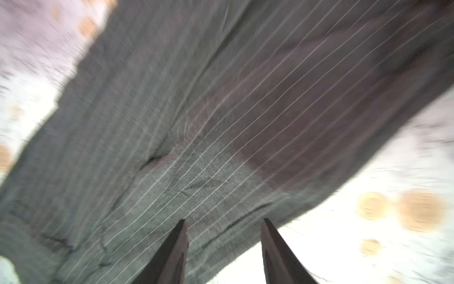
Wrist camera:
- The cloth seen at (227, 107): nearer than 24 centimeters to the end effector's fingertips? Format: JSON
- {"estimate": true}
